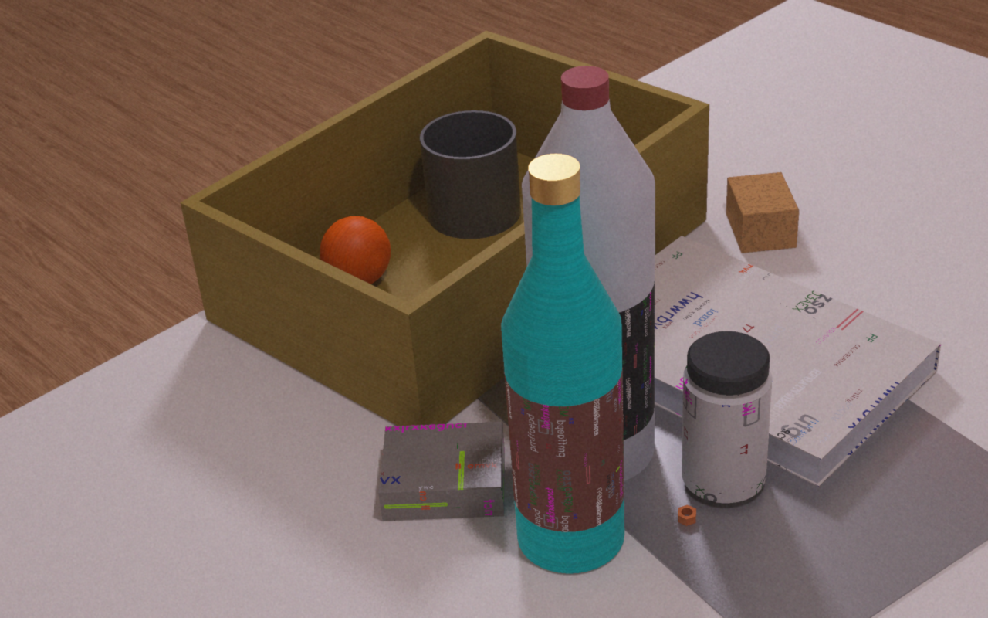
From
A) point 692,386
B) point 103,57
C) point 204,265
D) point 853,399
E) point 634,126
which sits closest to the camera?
point 692,386

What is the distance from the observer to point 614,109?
1342 millimetres

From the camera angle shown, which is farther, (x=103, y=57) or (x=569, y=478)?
(x=103, y=57)

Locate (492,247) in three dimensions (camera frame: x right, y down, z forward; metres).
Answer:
(-0.001, -0.047, 1.118)

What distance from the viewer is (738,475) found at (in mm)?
1027

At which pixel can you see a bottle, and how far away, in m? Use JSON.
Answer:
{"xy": [564, 388], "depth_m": 0.908}

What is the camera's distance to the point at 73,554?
41.49 inches

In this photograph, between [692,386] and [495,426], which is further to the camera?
[495,426]

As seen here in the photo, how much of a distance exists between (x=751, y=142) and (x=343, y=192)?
416 mm

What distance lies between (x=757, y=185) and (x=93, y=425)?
61.0 centimetres

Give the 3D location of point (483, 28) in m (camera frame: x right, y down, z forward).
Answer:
(-0.023, -0.605, 3.171)

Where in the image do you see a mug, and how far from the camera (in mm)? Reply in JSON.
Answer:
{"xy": [471, 181], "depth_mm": 1305}

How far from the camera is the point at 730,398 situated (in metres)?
0.989

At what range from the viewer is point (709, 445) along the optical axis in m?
1.015

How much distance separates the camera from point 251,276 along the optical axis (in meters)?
1.182

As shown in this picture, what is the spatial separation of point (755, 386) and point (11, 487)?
0.564 metres

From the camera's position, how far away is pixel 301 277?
1.130 metres

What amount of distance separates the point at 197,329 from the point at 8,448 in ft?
0.629

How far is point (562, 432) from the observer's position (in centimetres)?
92.9
